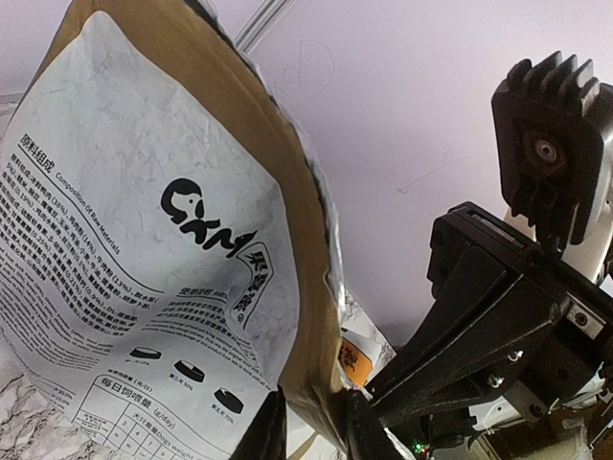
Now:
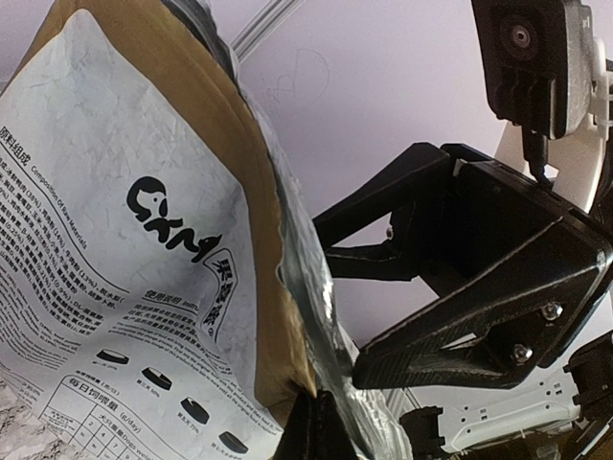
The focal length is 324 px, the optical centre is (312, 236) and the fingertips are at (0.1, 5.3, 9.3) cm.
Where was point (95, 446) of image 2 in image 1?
[129, 445]
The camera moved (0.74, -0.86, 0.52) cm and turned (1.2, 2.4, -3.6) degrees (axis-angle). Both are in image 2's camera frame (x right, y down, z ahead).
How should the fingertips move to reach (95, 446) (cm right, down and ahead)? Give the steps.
Same point in image 1: (129, 445)
Lens distortion: too large to triangulate
Depth ≈ 12.7 cm
Right of the camera ≈ -12.2 cm
Down from the camera ≈ 11.8 cm
From the fingertips = (right, down, depth) - fingertips = (-12.2, 11.8, 12.7) - (0.1, 5.3, 9.3) = (-12.3, 6.5, 3.4) cm
Between the fingers? no
